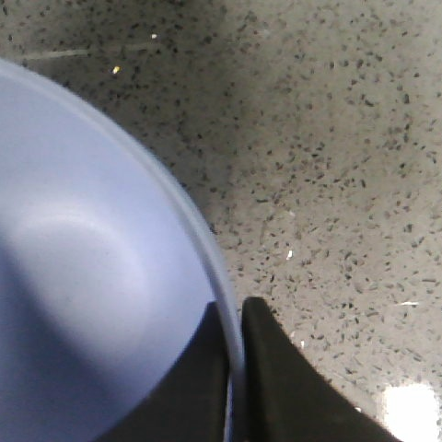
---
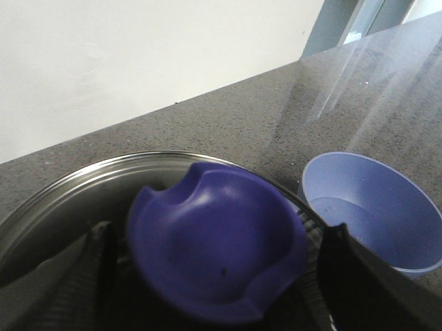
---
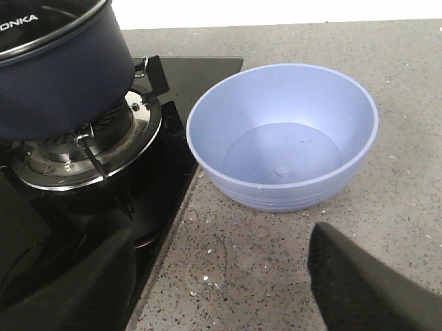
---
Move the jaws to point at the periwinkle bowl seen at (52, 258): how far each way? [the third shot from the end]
Left by 0.060 m; up by 0.006 m.

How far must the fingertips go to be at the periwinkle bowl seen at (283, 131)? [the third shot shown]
Around 0.233 m.

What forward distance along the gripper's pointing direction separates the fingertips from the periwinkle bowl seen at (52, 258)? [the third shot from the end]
Around 0.033 m.

